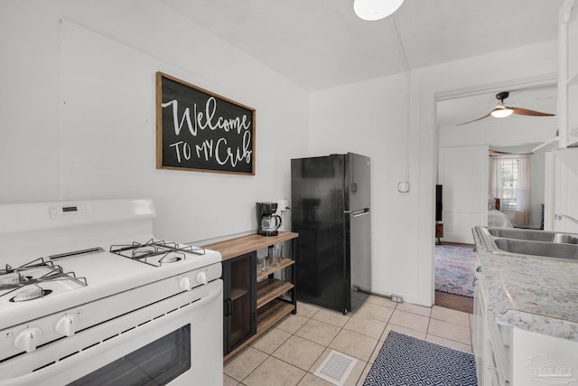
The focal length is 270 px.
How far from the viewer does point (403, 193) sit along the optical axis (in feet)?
9.40

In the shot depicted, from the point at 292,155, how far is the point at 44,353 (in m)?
2.62

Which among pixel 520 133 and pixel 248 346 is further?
pixel 520 133

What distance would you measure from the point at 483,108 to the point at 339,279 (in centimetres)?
385

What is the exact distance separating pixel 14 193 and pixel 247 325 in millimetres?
1582

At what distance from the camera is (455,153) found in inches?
224

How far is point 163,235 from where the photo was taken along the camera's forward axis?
70.1 inches

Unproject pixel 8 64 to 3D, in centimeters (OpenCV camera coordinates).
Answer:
(-126, -57, 120)

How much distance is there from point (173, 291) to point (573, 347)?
124cm

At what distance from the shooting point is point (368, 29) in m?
2.10

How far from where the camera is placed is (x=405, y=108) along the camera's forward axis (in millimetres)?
2836

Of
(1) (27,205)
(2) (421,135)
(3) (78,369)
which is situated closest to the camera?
(3) (78,369)

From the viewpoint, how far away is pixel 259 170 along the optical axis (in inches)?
103

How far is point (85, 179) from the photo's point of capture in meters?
1.44

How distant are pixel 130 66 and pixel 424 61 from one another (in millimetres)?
2550

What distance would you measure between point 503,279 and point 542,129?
19.9ft

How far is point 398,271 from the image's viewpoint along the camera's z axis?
2904 mm

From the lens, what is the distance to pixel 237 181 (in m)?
2.35

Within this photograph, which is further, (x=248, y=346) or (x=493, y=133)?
(x=493, y=133)

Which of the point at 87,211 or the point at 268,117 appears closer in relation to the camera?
the point at 87,211

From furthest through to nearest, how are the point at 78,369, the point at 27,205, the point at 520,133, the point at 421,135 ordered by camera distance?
the point at 520,133 → the point at 421,135 → the point at 27,205 → the point at 78,369

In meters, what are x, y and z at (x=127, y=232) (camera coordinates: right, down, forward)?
(-0.91, 0.22, 1.50)

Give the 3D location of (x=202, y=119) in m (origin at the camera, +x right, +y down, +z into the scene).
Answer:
(-0.64, -0.55, 2.00)
